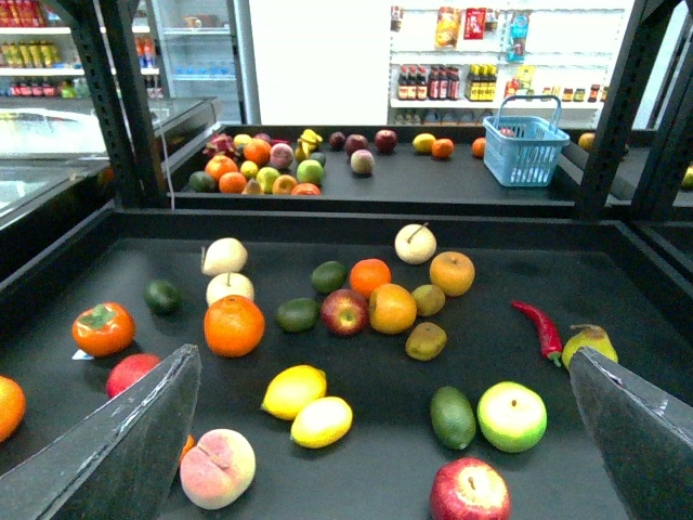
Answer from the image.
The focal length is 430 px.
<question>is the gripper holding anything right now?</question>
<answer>no, its fingers are wide open with nothing gripped between them.</answer>
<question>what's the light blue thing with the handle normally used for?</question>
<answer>carrying shopping</answer>
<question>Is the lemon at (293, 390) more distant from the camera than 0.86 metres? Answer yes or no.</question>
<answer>No.</answer>
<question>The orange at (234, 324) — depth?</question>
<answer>Approximately 0.662 metres.</answer>
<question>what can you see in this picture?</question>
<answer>lots of fruit on dark store displays, a red chili pepper, a light blue basket, shelves of bottles and packets, and two gripper fingers.</answer>
